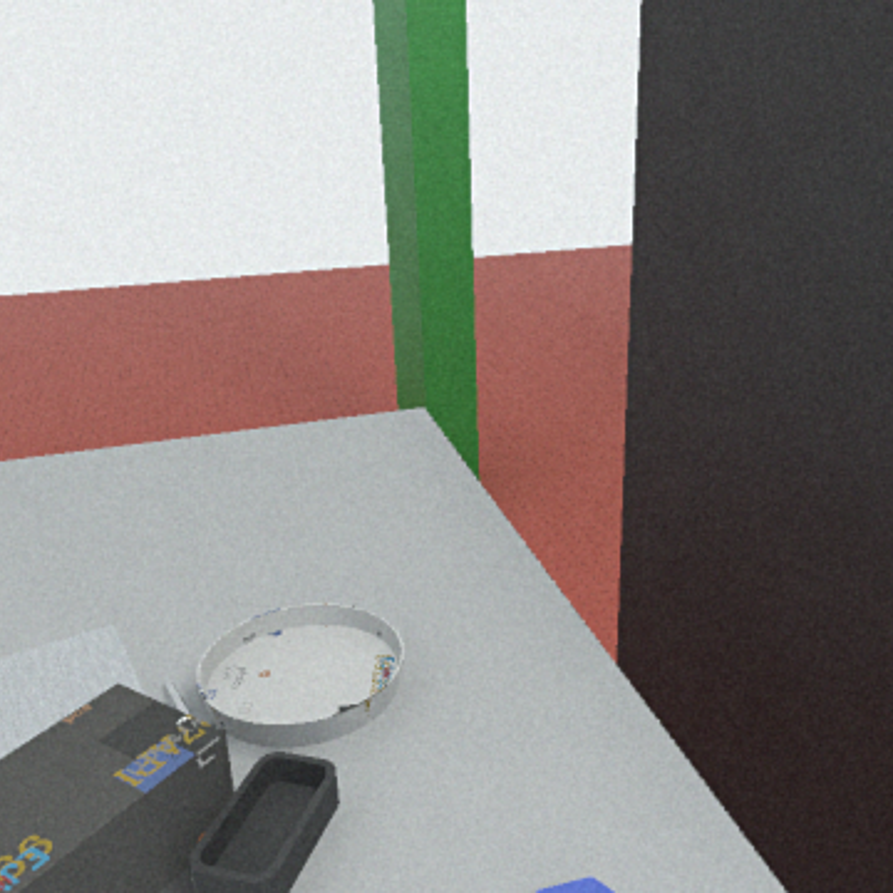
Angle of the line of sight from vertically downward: 67 deg
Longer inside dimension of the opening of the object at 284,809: 6.3 centimetres
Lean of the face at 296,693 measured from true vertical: 90 deg
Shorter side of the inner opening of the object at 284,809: 3.0 centimetres
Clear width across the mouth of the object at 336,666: 10.5 centimetres
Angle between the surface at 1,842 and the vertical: 90 deg
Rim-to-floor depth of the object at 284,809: 1.4 centimetres
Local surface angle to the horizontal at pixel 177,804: 90 deg
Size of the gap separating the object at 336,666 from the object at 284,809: 2.3 centimetres
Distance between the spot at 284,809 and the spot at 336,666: 10.8 centimetres
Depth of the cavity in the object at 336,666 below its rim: 1.2 centimetres
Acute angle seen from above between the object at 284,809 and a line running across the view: 72 deg
